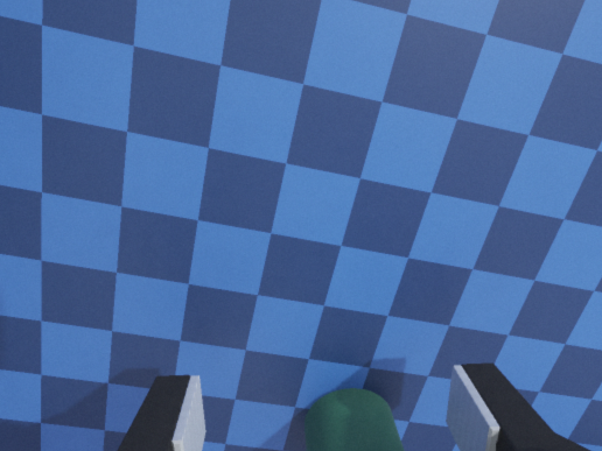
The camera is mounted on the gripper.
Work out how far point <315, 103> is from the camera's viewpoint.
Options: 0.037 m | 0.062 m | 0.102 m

0.102 m

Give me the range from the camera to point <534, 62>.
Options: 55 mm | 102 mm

102 mm

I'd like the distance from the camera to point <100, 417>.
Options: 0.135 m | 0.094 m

0.135 m

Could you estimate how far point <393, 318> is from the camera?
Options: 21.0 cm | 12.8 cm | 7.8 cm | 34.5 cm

12.8 cm

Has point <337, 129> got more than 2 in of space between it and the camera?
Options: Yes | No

Yes

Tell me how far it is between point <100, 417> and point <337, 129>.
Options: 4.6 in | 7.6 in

4.6 in

